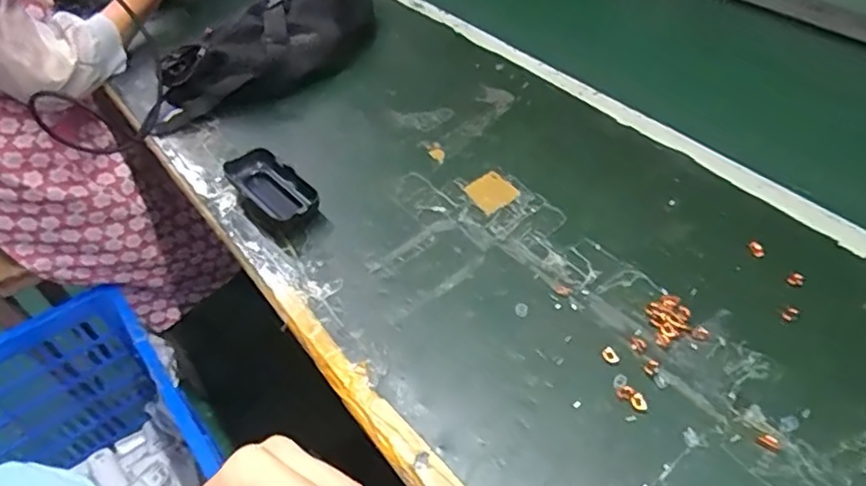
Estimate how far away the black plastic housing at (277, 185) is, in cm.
62.2
